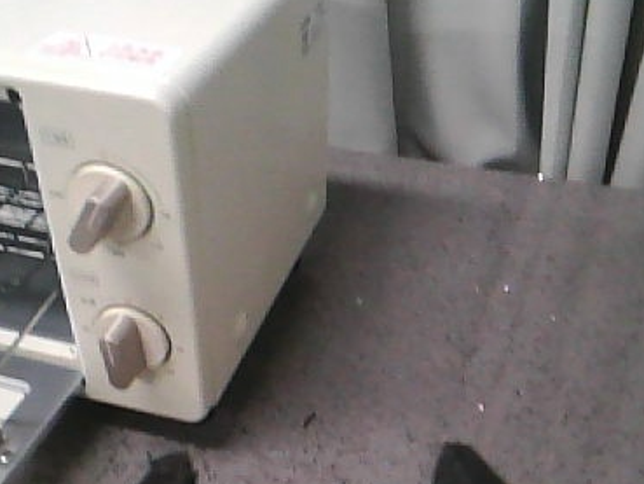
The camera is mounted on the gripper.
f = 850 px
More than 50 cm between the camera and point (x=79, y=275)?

no

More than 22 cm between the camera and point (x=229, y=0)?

yes

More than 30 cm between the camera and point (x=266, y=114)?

yes

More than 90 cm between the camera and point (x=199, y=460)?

no

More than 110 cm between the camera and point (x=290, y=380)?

no

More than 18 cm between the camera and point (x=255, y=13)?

yes

